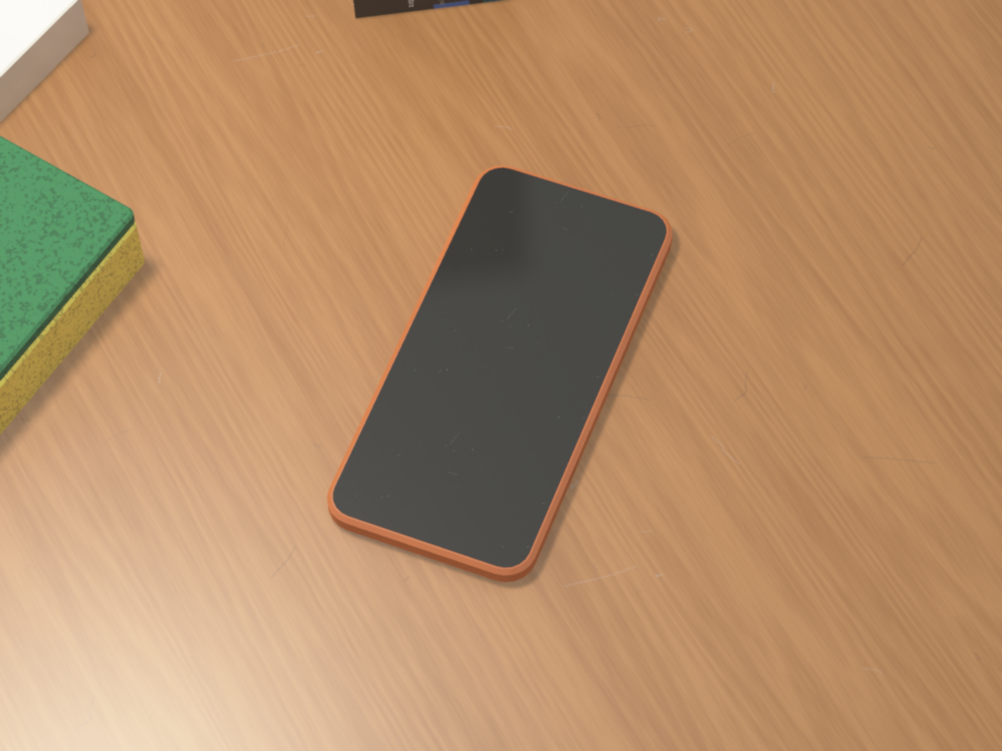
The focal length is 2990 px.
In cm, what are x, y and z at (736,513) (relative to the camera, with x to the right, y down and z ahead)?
(7.9, 4.6, 99.8)

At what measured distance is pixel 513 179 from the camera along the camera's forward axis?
105.8cm

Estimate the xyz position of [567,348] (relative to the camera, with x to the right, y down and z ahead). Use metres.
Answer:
(0.023, -0.009, 1.022)

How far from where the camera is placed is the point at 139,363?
1.033 meters

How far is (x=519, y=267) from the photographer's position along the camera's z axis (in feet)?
3.410

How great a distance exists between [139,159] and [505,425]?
177mm

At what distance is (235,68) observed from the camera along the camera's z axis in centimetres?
109.6

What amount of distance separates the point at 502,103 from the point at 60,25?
163 millimetres

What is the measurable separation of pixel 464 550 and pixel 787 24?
0.249m

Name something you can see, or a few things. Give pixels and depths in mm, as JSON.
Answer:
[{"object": "phone", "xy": [501, 374], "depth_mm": 1018}]

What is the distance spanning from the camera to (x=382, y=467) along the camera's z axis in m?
1.000

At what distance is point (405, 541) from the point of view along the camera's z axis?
3.240ft

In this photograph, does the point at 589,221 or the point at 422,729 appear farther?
the point at 589,221

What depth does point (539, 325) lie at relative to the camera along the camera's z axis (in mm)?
1027

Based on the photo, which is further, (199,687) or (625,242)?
(625,242)

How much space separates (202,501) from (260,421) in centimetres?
3.6

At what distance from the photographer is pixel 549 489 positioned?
0.995 m
